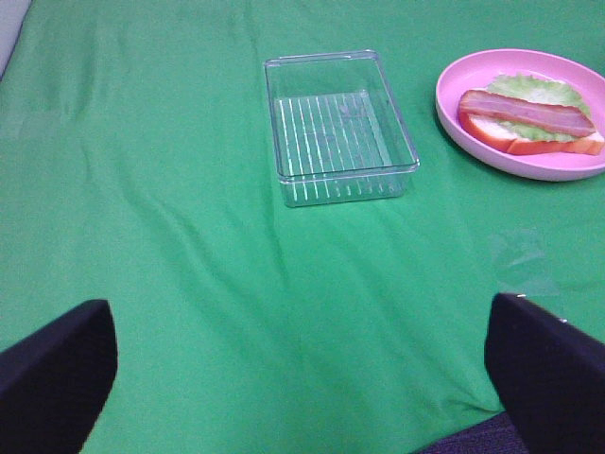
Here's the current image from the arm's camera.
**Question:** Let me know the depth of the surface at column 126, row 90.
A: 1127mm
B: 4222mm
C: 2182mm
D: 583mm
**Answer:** D

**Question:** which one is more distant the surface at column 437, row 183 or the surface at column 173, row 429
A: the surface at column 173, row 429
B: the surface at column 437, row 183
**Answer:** B

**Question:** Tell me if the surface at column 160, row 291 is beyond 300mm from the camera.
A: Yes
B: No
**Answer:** A

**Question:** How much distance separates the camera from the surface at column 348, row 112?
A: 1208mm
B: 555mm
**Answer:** B

